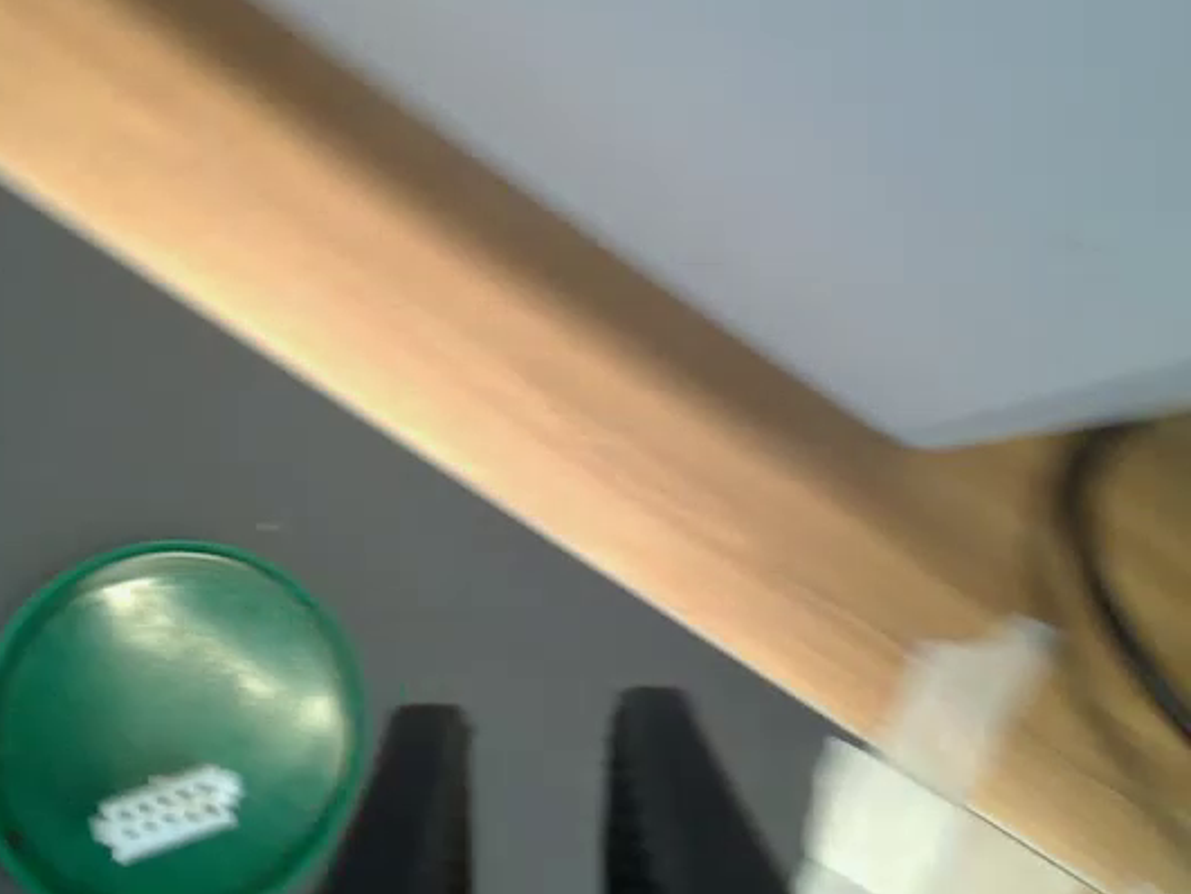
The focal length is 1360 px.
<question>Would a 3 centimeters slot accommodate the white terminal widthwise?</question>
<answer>yes</answer>
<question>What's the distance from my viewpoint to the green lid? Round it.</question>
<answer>~32 centimeters</answer>
